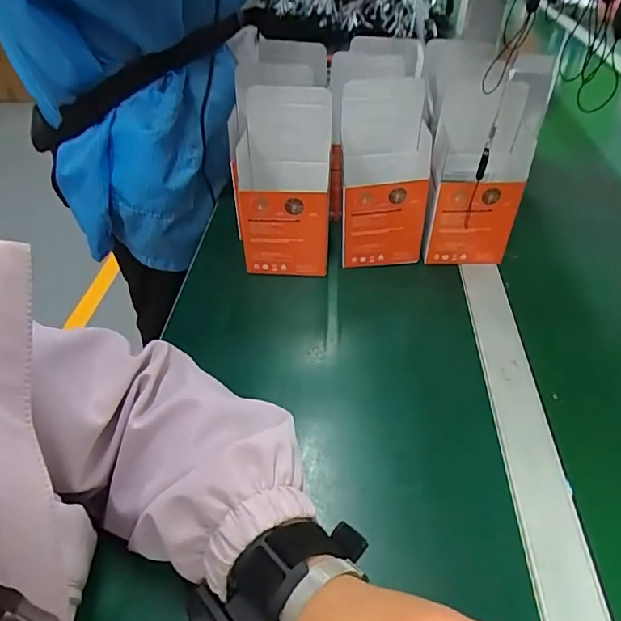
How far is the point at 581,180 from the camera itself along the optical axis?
0.662 meters

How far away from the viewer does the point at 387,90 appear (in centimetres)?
44.9

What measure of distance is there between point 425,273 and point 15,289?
1.380 ft

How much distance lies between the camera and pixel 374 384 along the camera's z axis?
696mm

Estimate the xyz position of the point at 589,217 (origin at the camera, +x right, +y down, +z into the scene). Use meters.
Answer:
(0.382, -0.128, 0.666)

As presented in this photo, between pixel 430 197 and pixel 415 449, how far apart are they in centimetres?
39.3

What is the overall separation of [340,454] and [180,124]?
54.7 cm

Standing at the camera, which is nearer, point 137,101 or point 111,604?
point 111,604

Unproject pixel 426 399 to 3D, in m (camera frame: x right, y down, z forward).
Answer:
(0.159, 0.122, 0.667)

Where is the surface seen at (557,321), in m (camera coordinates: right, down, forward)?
(0.292, 0.013, 0.574)

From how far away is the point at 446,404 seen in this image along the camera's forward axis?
2.172 ft

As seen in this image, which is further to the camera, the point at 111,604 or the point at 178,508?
the point at 111,604

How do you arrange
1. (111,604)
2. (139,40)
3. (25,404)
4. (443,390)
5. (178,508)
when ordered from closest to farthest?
(25,404) < (178,508) < (111,604) < (139,40) < (443,390)

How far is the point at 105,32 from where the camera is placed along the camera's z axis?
1.526 feet

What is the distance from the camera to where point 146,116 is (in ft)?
1.716

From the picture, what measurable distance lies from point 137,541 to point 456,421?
0.488 m

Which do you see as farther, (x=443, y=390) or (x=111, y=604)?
(x=443, y=390)

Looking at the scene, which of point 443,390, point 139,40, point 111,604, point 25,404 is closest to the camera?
point 25,404

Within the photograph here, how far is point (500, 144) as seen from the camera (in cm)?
48.6

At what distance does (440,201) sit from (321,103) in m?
0.152

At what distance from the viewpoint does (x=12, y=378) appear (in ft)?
0.689

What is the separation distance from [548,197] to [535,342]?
21.2 cm

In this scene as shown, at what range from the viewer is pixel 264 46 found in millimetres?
605
